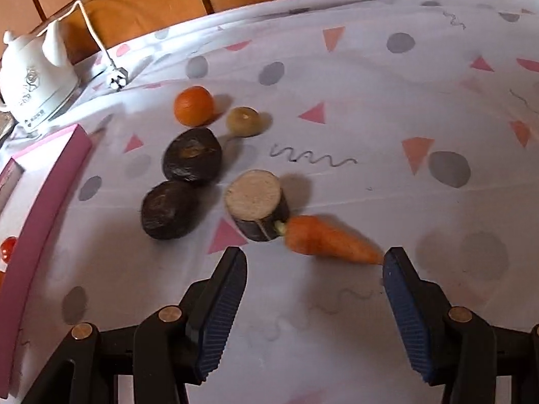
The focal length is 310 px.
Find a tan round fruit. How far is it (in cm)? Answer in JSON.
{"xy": [245, 123], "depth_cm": 24.5}
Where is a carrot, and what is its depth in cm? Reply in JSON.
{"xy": [308, 235], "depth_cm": 16.4}
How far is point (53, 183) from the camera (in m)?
0.230
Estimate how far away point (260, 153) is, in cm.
24.1
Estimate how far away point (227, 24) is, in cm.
43.8
